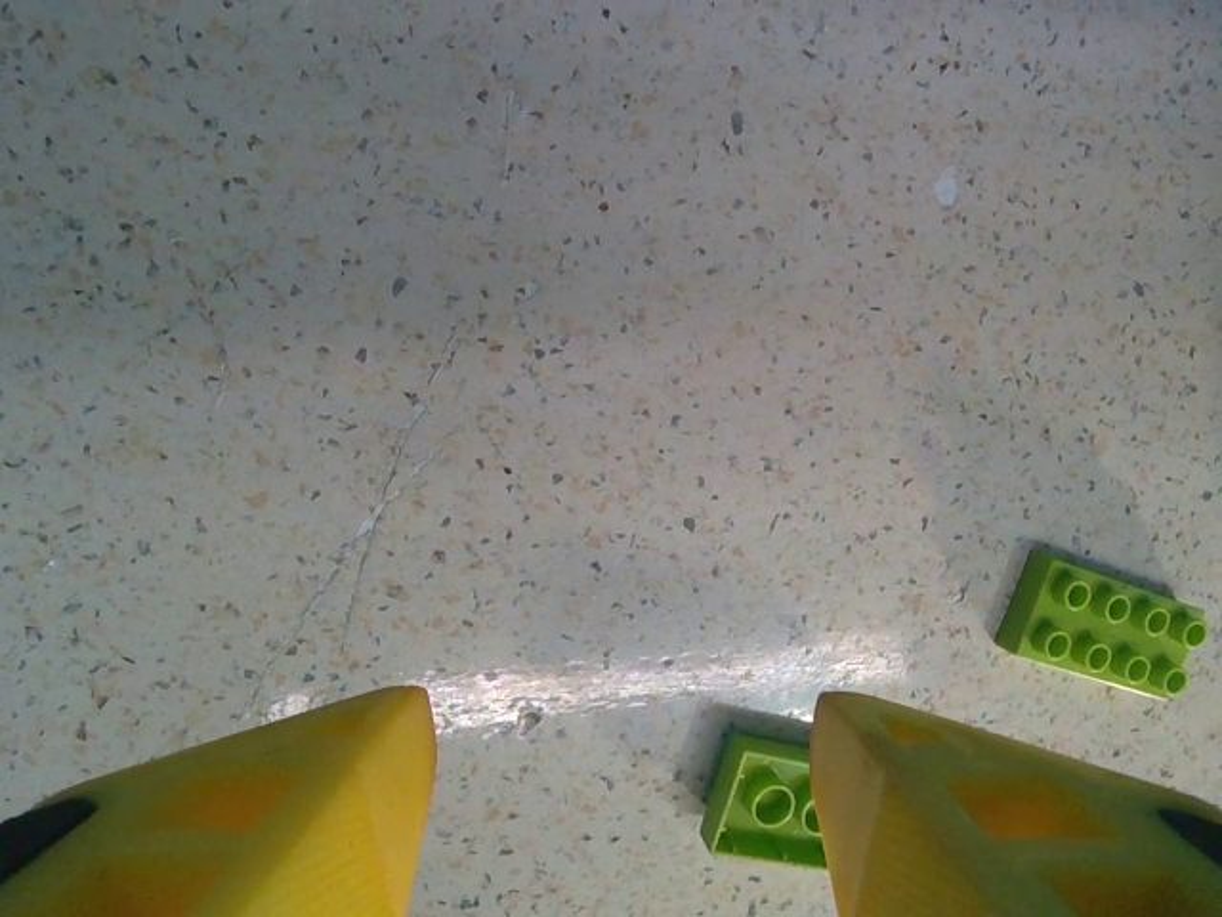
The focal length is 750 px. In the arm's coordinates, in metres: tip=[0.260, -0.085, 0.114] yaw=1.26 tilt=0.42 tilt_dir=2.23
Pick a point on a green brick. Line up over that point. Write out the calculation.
Green brick: at (1075, 619)
Spot straight below the gripper: (524, 538)
Gap right in the image ≈ 0.166 m
Gap up in the image ≈ -0.032 m
Image right, in the arm's axes = (cos(yaw), sin(yaw)) = (cos(1.26), sin(1.26)) = (0.306, 0.952)
Image up, in the arm's axes = (-sin(yaw), cos(yaw)) = (-0.952, 0.306)
Move = gap right × image right + gap up × image up = 0.166 × (0.306, 0.952) + (-0.032) × (-0.952, 0.306) = (0.081, 0.148) m
Goal = tip + move = (0.260, -0.085) + (0.081, 0.148) = (0.341, 0.063) m
Length of the move = √(0.081² + 0.148²) = 0.169 m
Already lined up (within 0.02 m)? 0.169 ≥ 0.02, so no
